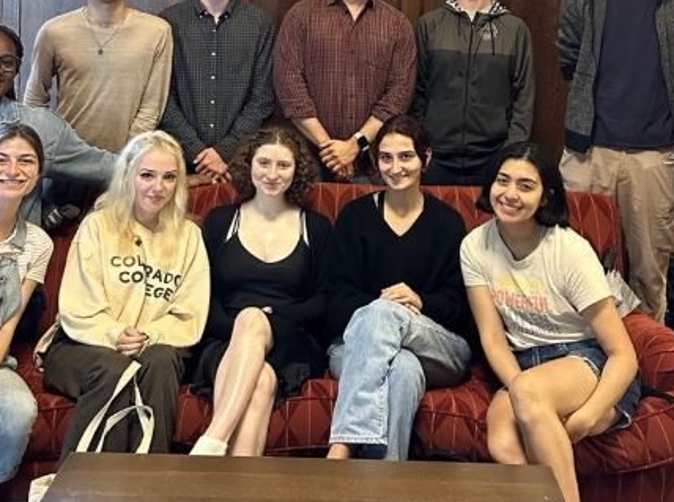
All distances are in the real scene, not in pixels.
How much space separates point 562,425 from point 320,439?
59 cm

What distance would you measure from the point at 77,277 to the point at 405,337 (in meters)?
0.85

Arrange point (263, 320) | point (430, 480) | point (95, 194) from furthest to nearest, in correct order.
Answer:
1. point (95, 194)
2. point (263, 320)
3. point (430, 480)

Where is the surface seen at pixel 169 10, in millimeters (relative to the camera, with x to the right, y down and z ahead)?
(-538, -774, 3557)

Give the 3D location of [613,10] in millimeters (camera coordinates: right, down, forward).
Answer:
(875, -763, 3484)

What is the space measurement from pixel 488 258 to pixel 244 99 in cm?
112

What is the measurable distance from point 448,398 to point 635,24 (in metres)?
1.48

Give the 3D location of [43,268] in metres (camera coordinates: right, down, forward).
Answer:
(-0.73, 0.04, 2.78)

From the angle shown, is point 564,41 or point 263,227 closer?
point 263,227

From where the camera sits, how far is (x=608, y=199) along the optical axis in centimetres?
333

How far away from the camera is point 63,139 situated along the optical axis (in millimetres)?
3097

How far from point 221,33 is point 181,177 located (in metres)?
0.76

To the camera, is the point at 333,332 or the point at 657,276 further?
the point at 657,276

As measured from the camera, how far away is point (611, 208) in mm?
3302

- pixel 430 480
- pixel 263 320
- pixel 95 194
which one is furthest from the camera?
pixel 95 194

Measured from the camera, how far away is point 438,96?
354 centimetres

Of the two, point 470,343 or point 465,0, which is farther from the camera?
point 465,0

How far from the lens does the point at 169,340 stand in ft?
9.22

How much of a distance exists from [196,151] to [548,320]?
129 centimetres

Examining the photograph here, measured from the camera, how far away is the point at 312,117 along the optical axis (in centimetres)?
346

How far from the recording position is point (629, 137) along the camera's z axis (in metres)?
3.53

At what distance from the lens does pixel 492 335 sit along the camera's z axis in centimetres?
272

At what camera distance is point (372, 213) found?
9.81 ft
